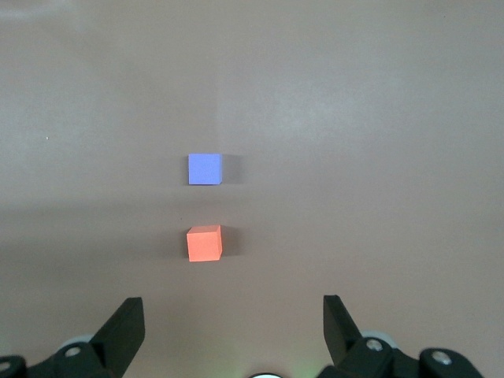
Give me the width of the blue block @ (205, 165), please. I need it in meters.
Around 0.066 meters across.
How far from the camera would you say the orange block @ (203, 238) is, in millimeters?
Close to 626 millimeters.
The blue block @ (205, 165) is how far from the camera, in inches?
Close to 23.6 inches.
